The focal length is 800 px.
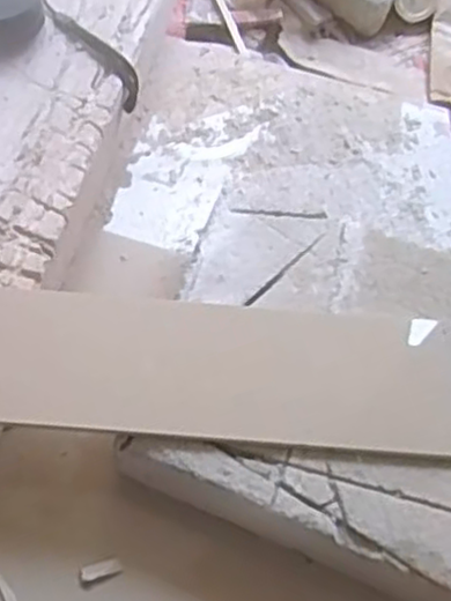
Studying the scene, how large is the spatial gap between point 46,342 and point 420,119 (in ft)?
1.23

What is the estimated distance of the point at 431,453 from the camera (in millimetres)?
474

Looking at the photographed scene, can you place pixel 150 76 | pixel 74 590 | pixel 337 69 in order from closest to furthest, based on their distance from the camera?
1. pixel 74 590
2. pixel 150 76
3. pixel 337 69

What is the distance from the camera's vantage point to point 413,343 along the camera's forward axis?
504 mm

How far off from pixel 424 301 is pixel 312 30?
38.0 centimetres

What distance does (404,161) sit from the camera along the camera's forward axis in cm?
64.9

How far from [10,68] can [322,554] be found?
382 millimetres

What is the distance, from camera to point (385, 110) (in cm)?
66.9

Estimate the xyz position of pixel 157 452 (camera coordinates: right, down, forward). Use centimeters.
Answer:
(-3.9, 8.1, 46.3)

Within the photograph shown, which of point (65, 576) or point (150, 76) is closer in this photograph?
point (65, 576)

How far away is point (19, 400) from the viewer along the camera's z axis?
455 millimetres

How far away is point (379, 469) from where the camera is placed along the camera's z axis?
0.47 metres

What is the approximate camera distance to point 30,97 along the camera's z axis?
0.55 meters

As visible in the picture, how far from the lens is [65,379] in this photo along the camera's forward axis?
1.521ft

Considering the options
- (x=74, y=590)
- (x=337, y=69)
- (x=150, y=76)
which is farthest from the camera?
(x=337, y=69)

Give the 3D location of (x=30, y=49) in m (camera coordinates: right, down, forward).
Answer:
(-0.145, -0.186, 0.563)

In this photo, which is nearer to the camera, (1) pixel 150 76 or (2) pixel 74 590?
(2) pixel 74 590

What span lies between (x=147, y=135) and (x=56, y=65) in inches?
4.00

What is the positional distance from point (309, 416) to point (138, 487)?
123 mm

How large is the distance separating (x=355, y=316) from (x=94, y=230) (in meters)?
0.20

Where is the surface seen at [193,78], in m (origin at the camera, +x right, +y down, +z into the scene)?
(-0.027, -0.190, 0.663)

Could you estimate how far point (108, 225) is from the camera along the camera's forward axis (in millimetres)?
598
